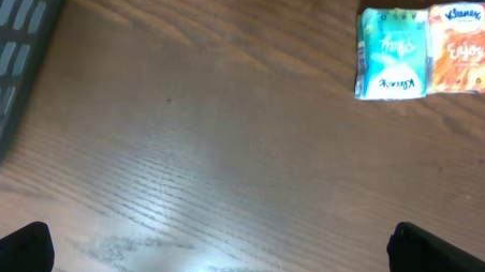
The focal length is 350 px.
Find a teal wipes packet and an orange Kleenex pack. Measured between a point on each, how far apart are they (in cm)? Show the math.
Teal wipes packet: at (394, 61), depth ≈ 28.3 cm
Orange Kleenex pack: at (461, 21), depth ≈ 28.0 cm
Gap in the image plane ≈ 6.3 cm
Depth gap = 28.3 - 28.0 = 0.3 cm
Distance = √(gap in the image plane² + depth gap²) = √(6.3² + 0.3²) = 6.3 cm
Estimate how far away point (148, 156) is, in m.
0.331
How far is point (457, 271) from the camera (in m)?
0.069
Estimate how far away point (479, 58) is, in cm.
28.0
